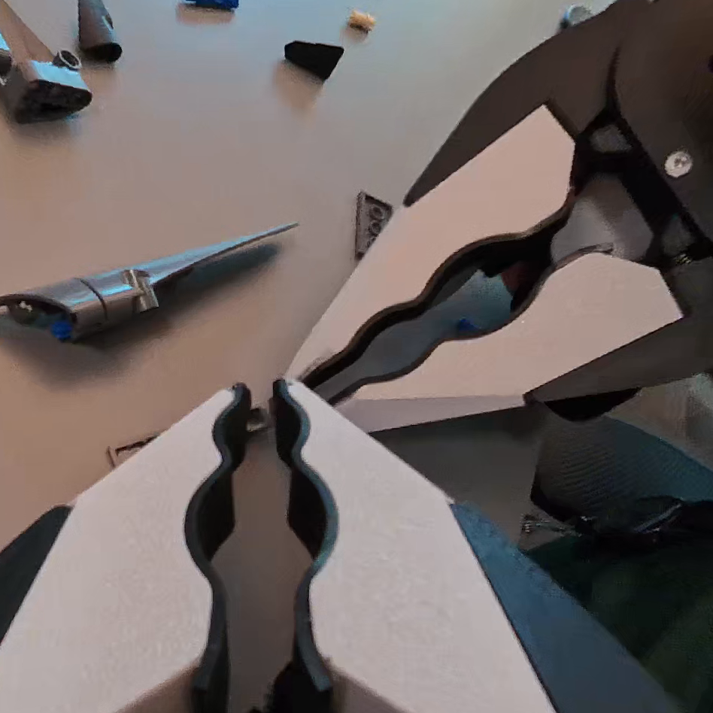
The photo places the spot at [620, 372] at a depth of 163 millimetres.
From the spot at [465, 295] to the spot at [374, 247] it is 101 millimetres.
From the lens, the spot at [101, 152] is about 197 millimetres away.
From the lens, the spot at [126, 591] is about 72 millimetres away.
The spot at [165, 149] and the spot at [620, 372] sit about 159 millimetres from each other.
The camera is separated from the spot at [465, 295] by 270 millimetres.
